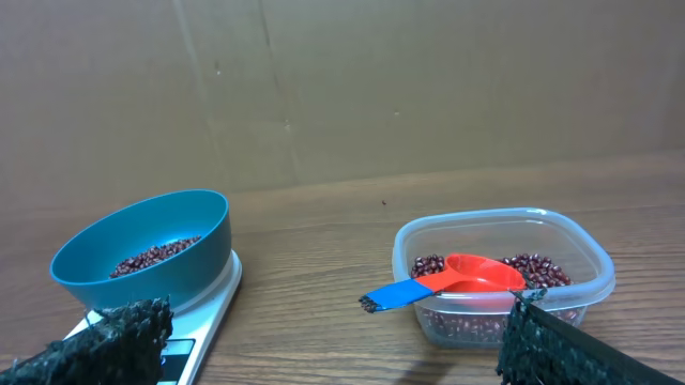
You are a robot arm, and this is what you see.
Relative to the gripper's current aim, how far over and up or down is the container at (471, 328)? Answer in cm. 10.0 cm right and 13.5 cm down should do it.
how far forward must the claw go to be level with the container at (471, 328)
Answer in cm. The container at (471, 328): 12.6 cm.
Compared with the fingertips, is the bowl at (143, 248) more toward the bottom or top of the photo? The bowl at (143, 248) is nearer the top of the photo than the fingertips.
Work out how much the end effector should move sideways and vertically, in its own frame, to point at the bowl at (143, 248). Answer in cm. Aligning the claw with the bowl at (143, 248) in gripper coordinates takes 23.7 cm left and 16.4 cm down.
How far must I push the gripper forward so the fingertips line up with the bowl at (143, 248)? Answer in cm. Estimated 27.5 cm.
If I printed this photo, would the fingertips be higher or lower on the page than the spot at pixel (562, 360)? In the photo, the fingertips appear higher than the spot at pixel (562, 360).
